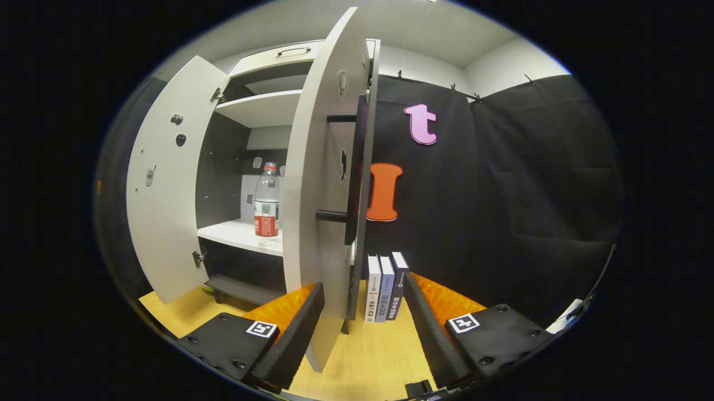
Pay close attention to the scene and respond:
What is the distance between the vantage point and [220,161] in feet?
1.473

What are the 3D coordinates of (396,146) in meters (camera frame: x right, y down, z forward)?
(0.193, -0.328, 0.818)

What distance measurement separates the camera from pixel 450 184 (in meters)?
0.824

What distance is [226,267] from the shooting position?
49.9 centimetres

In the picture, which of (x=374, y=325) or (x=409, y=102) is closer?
(x=374, y=325)

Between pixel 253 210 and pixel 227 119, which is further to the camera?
pixel 253 210

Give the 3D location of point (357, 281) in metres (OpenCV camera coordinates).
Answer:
(-0.002, 0.190, 0.353)

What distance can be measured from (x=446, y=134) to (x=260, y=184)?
3.062 feet

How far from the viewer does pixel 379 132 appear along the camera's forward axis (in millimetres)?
812

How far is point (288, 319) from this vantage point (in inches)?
3.10

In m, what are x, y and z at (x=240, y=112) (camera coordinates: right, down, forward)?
(-0.397, -0.353, 0.416)

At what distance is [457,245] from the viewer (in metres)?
0.830

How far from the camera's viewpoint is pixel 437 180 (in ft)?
2.708

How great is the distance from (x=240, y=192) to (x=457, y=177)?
1.044 meters

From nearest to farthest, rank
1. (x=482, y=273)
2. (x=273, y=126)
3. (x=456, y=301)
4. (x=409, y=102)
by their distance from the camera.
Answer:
1. (x=456, y=301)
2. (x=273, y=126)
3. (x=482, y=273)
4. (x=409, y=102)

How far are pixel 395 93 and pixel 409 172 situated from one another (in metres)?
0.544

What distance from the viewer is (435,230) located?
2.730 ft

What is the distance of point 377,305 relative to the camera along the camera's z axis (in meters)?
0.465

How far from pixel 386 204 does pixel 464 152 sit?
1.864 ft

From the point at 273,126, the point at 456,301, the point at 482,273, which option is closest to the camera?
the point at 456,301

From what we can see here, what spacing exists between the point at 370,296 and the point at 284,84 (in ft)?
2.877

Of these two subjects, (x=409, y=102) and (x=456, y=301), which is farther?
(x=409, y=102)

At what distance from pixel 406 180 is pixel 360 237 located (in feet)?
1.896
